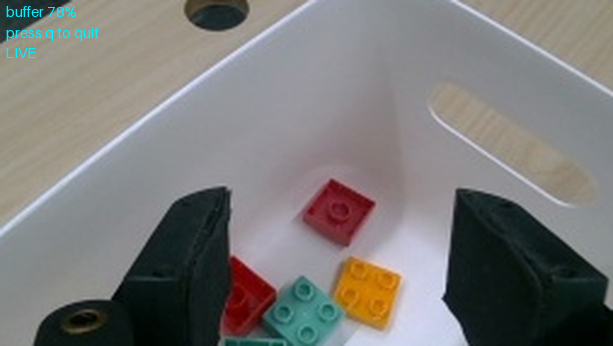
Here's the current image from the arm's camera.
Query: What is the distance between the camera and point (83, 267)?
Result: around 18.2 centimetres
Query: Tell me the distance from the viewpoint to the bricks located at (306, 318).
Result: around 26.7 centimetres
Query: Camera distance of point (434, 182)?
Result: around 28.6 centimetres
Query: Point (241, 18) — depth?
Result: around 41.9 centimetres
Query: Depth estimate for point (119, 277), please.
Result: around 20.3 centimetres
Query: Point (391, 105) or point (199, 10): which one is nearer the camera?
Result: point (391, 105)
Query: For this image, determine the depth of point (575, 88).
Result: around 19.9 centimetres
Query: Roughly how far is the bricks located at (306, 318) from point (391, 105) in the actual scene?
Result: around 11.7 centimetres
